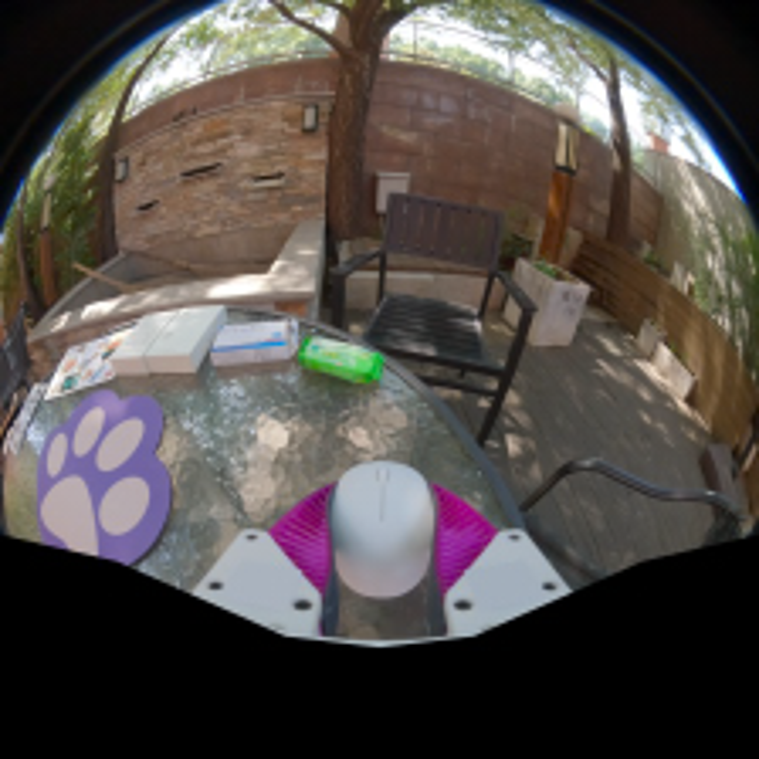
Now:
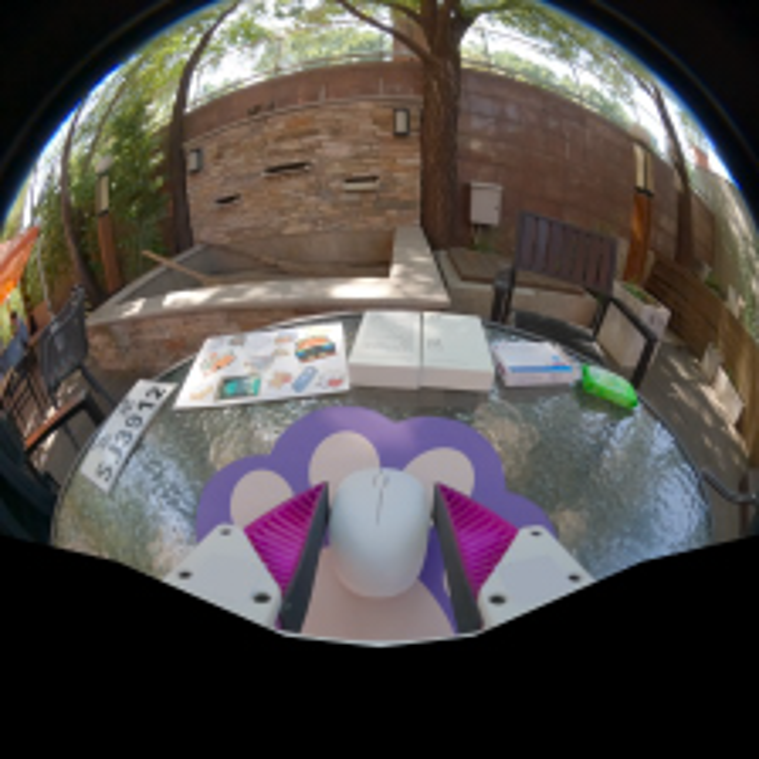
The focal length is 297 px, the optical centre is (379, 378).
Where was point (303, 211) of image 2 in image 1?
[213, 213]
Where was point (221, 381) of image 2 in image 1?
[64, 380]
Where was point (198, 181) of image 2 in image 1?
[123, 189]
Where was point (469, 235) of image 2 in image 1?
[376, 225]
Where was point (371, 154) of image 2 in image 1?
[279, 151]
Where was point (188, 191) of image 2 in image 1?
[114, 201]
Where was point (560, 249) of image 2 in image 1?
[434, 227]
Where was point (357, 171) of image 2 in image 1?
[265, 169]
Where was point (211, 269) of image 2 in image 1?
[132, 276]
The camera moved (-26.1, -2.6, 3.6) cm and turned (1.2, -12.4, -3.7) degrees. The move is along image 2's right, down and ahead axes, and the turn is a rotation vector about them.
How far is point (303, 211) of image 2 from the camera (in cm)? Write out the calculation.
Match in image 1: (213, 213)
Lens distortion: too large to triangulate
Depth by eye ≈ 254.1 cm
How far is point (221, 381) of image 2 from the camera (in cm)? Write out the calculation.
Match in image 1: (64, 380)
Lens distortion: too large to triangulate
Depth by eye ≈ 31.9 cm
